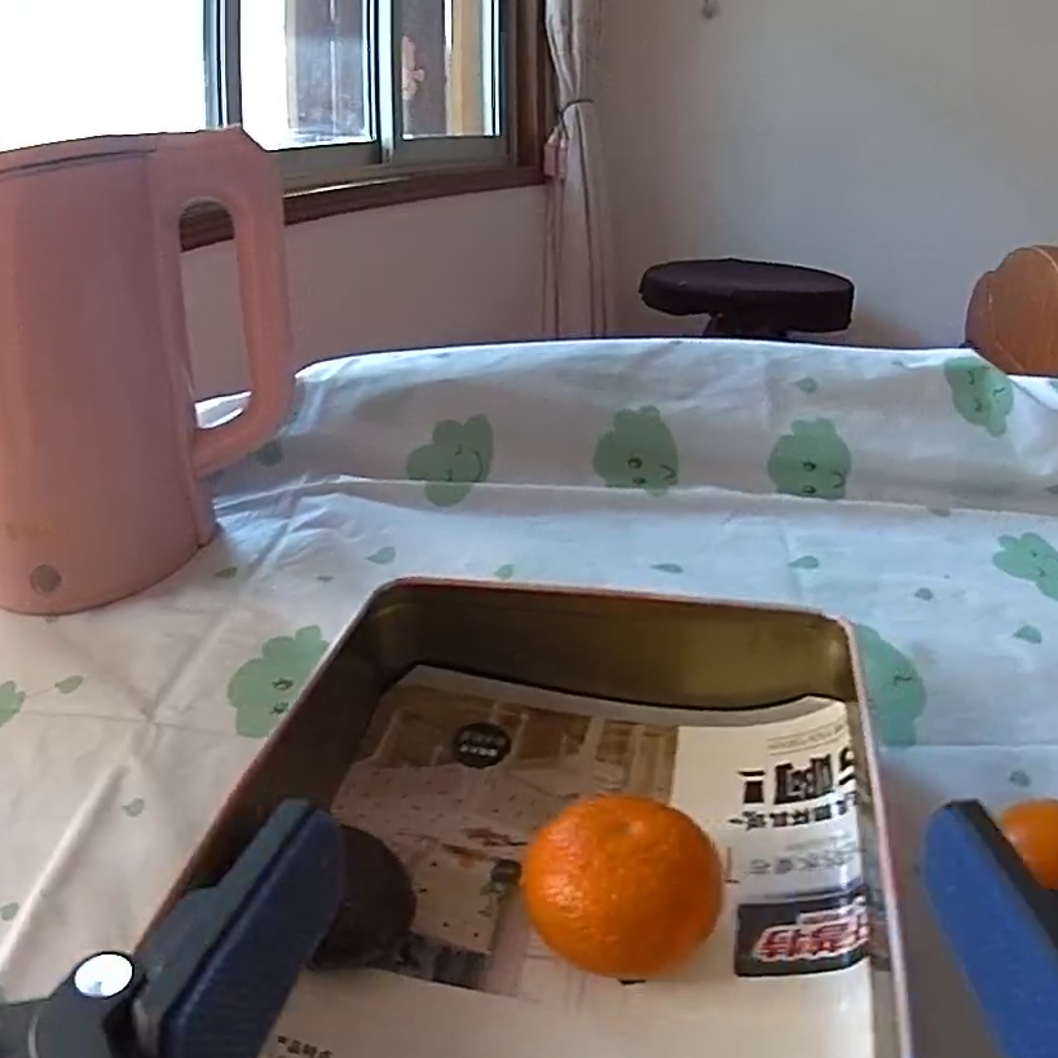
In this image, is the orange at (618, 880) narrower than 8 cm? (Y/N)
Y
